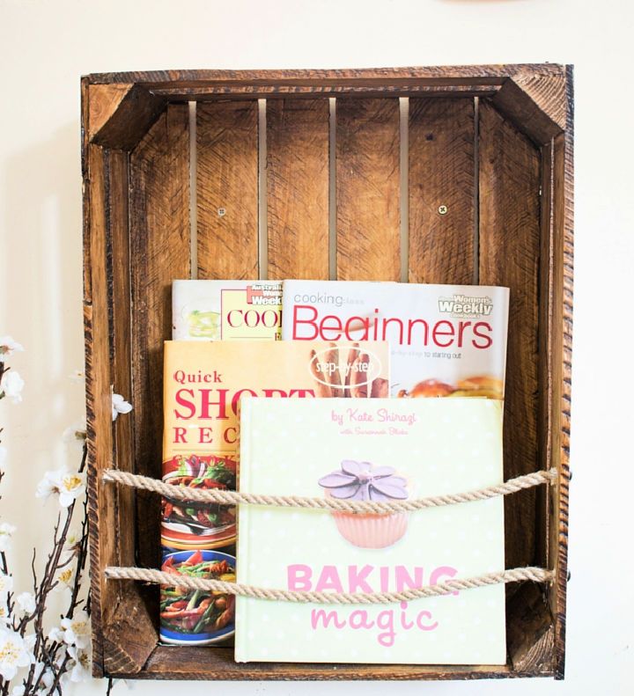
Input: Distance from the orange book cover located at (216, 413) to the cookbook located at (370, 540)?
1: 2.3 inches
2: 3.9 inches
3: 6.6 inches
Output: 3
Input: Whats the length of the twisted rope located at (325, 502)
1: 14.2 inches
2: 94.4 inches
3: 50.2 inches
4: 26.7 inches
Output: 1
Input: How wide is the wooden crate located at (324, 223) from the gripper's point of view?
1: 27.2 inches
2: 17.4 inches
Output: 2
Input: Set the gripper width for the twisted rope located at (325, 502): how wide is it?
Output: 0.3 inches
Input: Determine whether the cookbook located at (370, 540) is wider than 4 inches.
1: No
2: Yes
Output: 2
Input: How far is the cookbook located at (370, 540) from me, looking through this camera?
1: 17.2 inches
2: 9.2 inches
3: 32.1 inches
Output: 3
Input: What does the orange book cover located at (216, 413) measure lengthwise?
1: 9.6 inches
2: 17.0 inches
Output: 1
